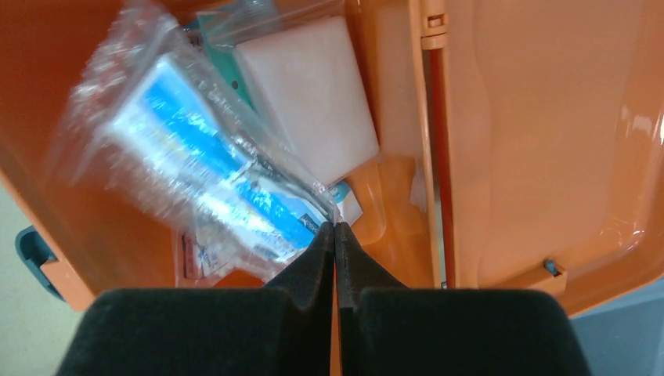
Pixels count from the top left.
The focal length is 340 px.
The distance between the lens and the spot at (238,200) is 15 cm.
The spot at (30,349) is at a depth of 33 cm.
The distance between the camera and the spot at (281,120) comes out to 19 cm.
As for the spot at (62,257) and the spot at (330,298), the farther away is the spot at (62,257).
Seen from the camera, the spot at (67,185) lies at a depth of 14 cm.
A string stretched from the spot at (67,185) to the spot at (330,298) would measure 14 cm.
